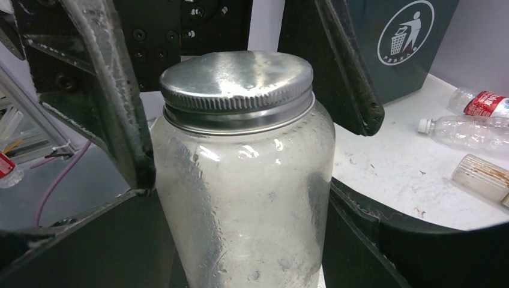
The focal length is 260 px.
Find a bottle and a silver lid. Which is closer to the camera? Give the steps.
Bottle: pixel (478, 133), depth ≈ 52.1 cm
Silver lid: pixel (239, 92), depth ≈ 6.8 cm
Compare the depths: 6.8 < 52.1
Closer: silver lid
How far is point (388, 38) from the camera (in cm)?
51.6
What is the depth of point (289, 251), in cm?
9.2
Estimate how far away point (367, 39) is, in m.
0.500
